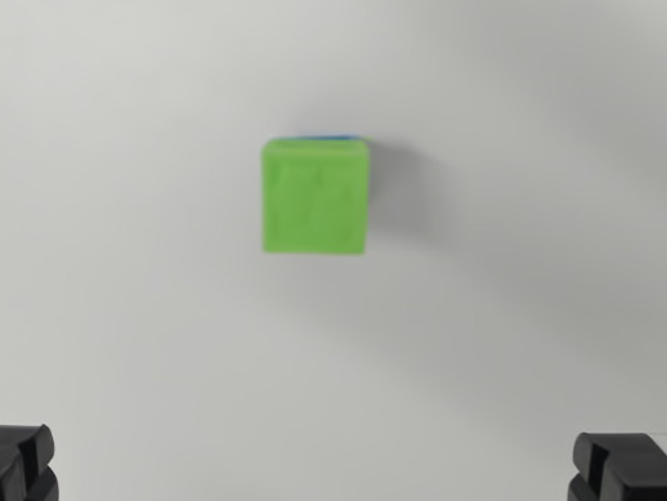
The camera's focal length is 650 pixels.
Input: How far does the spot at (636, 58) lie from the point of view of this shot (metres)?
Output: Maybe 0.420 m.
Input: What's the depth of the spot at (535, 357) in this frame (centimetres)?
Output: It's about 46.4 cm away.
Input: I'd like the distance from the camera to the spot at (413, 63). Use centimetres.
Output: The camera is 42.1 cm from the spot at (413, 63).
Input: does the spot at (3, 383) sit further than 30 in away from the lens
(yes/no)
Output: no
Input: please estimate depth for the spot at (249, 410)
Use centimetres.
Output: It's about 47.2 cm away.
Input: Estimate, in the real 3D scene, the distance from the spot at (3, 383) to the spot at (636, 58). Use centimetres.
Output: Somewhere around 48.2 cm.
